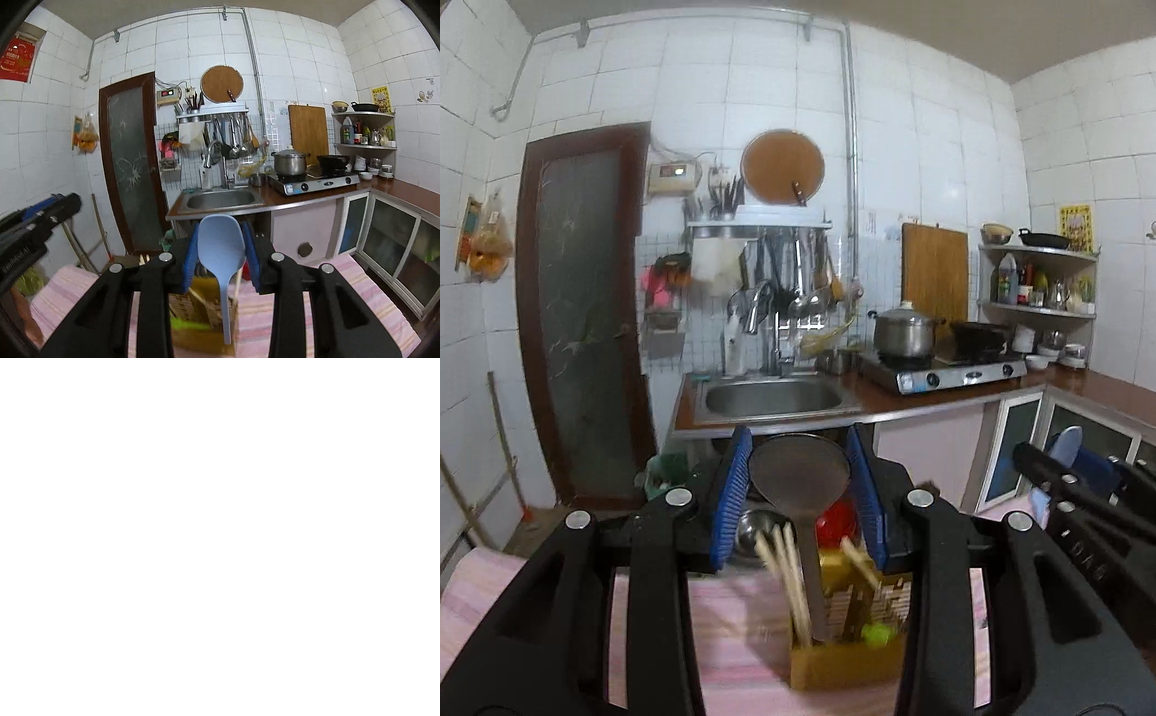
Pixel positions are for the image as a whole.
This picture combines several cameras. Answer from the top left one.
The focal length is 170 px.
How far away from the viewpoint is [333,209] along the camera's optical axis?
1.058 meters

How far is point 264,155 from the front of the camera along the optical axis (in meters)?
1.439

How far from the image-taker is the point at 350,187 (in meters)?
1.039

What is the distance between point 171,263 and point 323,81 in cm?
202.5

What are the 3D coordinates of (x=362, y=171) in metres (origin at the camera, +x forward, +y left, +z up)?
(1.299, -1.472, 0.096)

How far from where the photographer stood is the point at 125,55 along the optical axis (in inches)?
46.86

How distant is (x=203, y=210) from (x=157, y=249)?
107.5 centimetres

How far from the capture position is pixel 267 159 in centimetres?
145.2

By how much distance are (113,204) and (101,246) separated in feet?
1.715

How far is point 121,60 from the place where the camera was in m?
1.197

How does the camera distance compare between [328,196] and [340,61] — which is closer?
[328,196]

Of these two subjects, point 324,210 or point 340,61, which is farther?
point 340,61

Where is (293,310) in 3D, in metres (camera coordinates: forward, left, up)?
(0.044, -0.026, -0.047)

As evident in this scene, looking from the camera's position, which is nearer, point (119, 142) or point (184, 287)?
point (184, 287)

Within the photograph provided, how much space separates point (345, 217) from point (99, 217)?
237.7 cm

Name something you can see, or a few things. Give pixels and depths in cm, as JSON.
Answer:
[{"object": "blue spoon", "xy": [221, 242], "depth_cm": 10.3}]

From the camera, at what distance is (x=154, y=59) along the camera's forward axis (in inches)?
48.53

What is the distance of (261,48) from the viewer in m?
1.255
